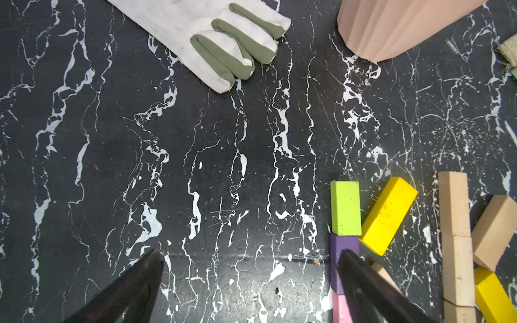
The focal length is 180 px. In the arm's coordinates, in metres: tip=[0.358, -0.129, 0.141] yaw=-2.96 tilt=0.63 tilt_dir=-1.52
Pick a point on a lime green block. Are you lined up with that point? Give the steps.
Lime green block: at (345, 203)
Where the gripper would land if it went straight down: (243, 219)
Error right in the image ≈ 0.123 m
Error up in the image ≈ 0.018 m
Image right, in the arm's axes = (cos(yaw), sin(yaw)) = (cos(-2.96), sin(-2.96)) = (-0.984, -0.181)
Image up, in the arm's axes = (-sin(yaw), cos(yaw)) = (0.181, -0.984)
Move = error right · image right + error up · image up = 0.123 · (-0.984, -0.181) + 0.018 · (0.181, -0.984) = (-0.118, -0.040) m
New position = tip + move = (0.358, -0.129) + (-0.118, -0.040) = (0.240, -0.169) m
Length of the move = √((-0.118)² + (-0.040)²) = 0.125 m
Lined up (within 0.02 m)? 0.125 ≥ 0.02, so no
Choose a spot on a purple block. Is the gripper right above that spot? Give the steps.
Purple block: at (342, 242)
Where the gripper would land if it went straight down: (243, 219)
Error right in the image ≈ 0.116 m
Error up in the image ≈ -0.025 m
Image right, in the arm's axes = (cos(yaw), sin(yaw)) = (cos(-2.96), sin(-2.96)) = (-0.984, -0.181)
Image up, in the arm's axes = (-sin(yaw), cos(yaw)) = (0.181, -0.984)
Move = error right · image right + error up · image up = 0.116 · (-0.984, -0.181) + (-0.025) · (0.181, -0.984) = (-0.119, 0.004) m
New position = tip + move = (0.358, -0.129) + (-0.119, 0.004) = (0.239, -0.125) m
Length of the move = √((-0.119)² + 0.004²) = 0.119 m
Lined up (within 0.02 m)? 0.119 ≥ 0.02, so no
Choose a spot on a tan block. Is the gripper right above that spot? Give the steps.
Tan block: at (456, 246)
Where the gripper would land if it went straight down: (243, 219)
Error right in the image ≈ 0.263 m
Error up in the image ≈ -0.032 m
Image right, in the arm's axes = (cos(yaw), sin(yaw)) = (cos(-2.96), sin(-2.96)) = (-0.984, -0.181)
Image up, in the arm's axes = (-sin(yaw), cos(yaw)) = (0.181, -0.984)
Move = error right · image right + error up · image up = 0.263 · (-0.984, -0.181) + (-0.032) · (0.181, -0.984) = (-0.265, -0.016) m
New position = tip + move = (0.358, -0.129) + (-0.265, -0.016) = (0.093, -0.145) m
Length of the move = √((-0.265)² + (-0.016)²) = 0.265 m
Lined up (within 0.02 m)? 0.265 ≥ 0.02, so no
